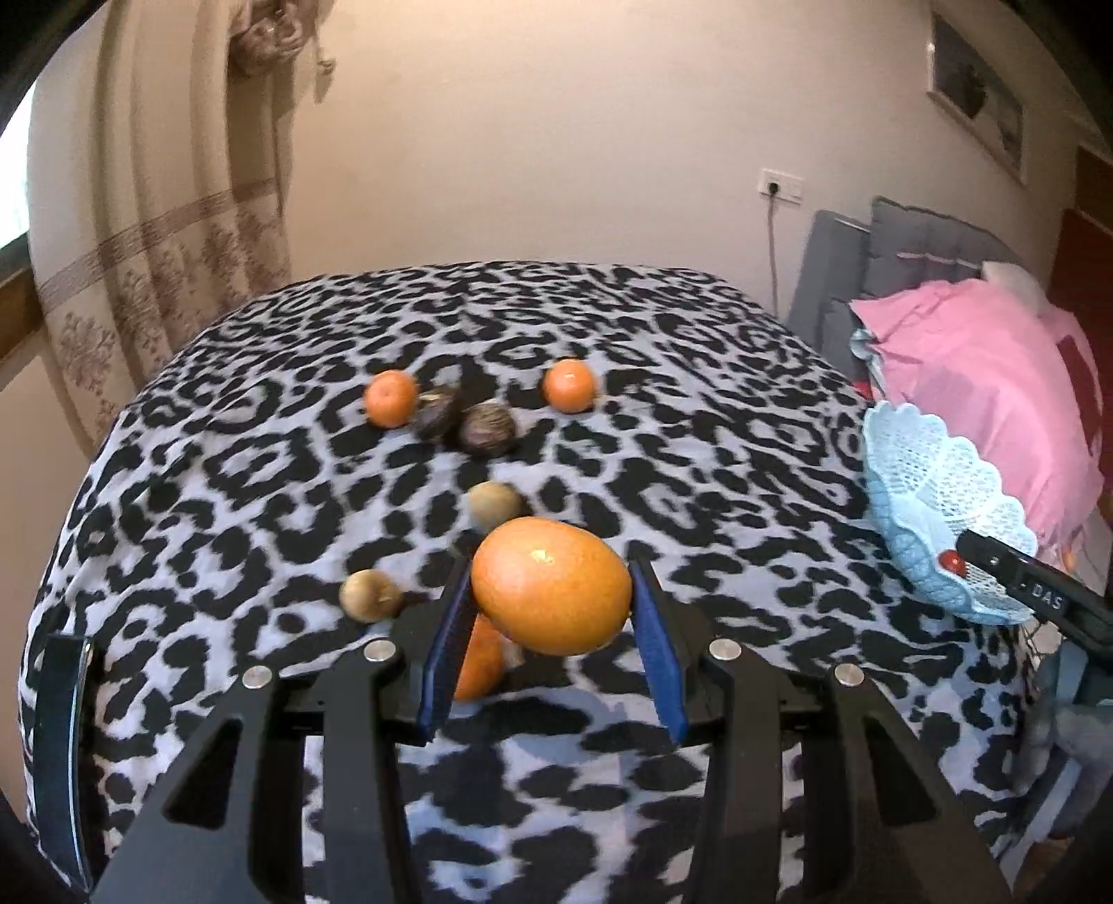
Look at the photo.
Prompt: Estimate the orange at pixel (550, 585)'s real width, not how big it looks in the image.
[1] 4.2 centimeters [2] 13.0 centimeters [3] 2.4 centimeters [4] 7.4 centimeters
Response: 1

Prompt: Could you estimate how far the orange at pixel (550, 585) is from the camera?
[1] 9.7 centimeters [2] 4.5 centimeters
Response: 1

